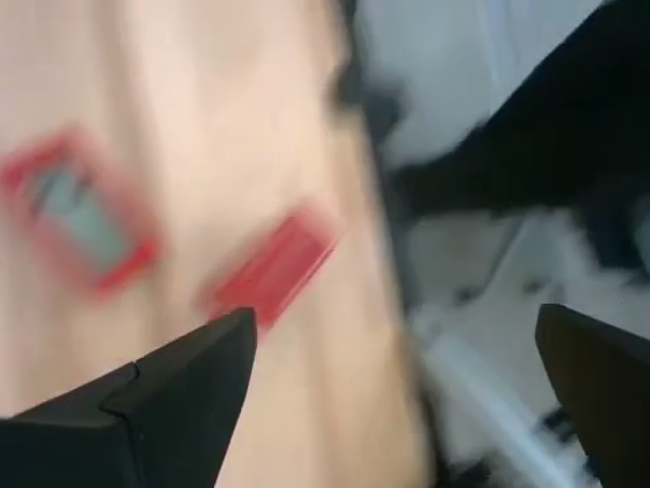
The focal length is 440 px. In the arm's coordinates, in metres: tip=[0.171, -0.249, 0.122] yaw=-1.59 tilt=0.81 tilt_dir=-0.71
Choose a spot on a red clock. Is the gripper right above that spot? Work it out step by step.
Red clock: pixel (79, 209)
Where the gripper would land: (233, 341)
Offset right in the image ≈ -0.073 m
Offset up in the image ≈ 0.052 m
Image right, in the arm's axes = (cos(yaw), sin(yaw)) = (cos(-1.59), sin(-1.59)) = (-0.019, -1.000)
Image up, in the arm's axes = (-sin(yaw), cos(yaw)) = (1.000, -0.019)
Move = offset right * image right + offset up * image up = -0.073 * (-0.019, -1.000) + 0.052 * (1.000, -0.019) = (0.053, 0.072) m
New position = tip + move = (0.171, -0.249) + (0.053, 0.072) = (0.224, -0.177) m
Distance to move = sqrt(0.053^2 + 0.072^2) = 0.089 m
Lined up (within 0.02 m)? 0.089 >= 0.02, so no
